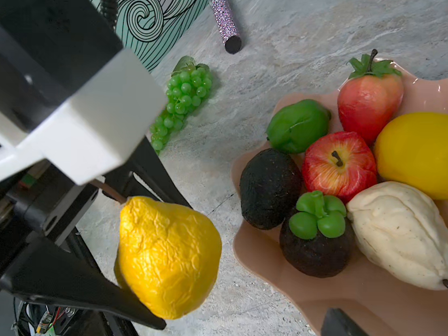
If the aim is to nudge the wrinkled yellow fruit near (168,256) so it ends up nearer the lemon near (435,154), should the gripper contact the wrinkled yellow fruit near (168,256) on its left or right side from the camera's perspective? Format: JSON
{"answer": "left"}

Which border of the frame, left or right, lies furthest from the lemon near (435,154)? Format: JSON
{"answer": "left"}

Using a camera frame where z increases straight out from the lens, is the z value of the wrinkled yellow fruit near (168,256) smaller than that of the lemon near (435,154)? Format: JSON
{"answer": "yes"}

